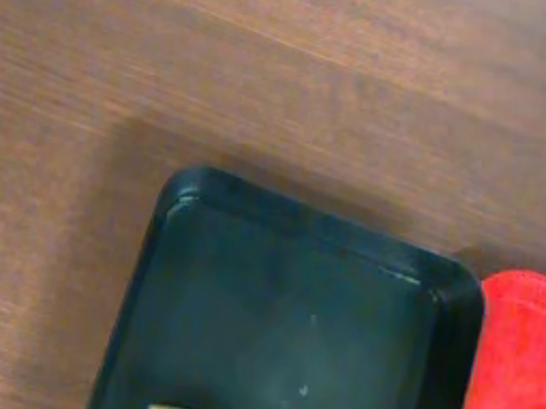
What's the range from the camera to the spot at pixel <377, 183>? 447 mm
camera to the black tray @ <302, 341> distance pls 399 mm
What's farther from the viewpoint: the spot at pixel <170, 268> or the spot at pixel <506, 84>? the spot at pixel <506, 84>
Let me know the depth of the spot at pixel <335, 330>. 406 mm
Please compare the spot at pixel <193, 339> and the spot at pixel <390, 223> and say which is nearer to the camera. the spot at pixel <193, 339>
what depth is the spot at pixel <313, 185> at 434 mm
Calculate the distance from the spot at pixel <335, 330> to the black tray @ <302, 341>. 21 mm
